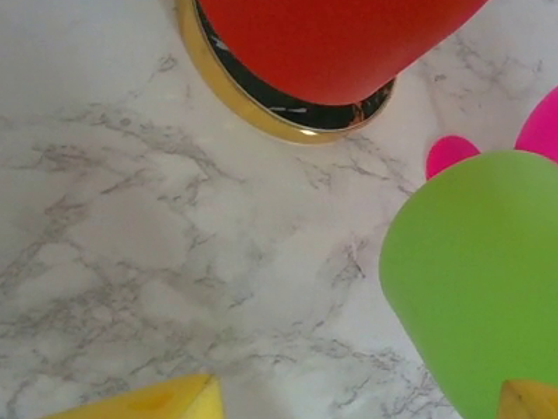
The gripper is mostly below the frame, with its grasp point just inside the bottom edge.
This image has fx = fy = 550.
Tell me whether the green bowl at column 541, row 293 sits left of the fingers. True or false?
false

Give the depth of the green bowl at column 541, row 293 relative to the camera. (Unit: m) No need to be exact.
0.15

